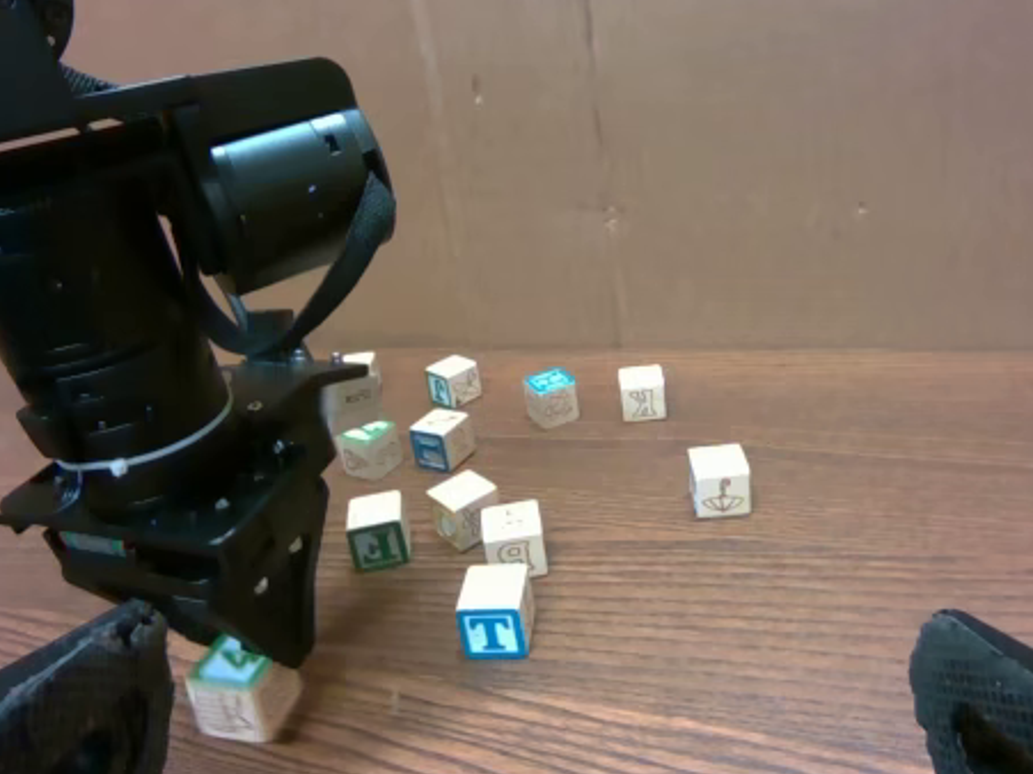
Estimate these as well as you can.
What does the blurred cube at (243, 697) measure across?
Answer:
I'd say 4.4 centimetres.
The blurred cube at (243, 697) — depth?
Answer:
28.5 centimetres, roughly.
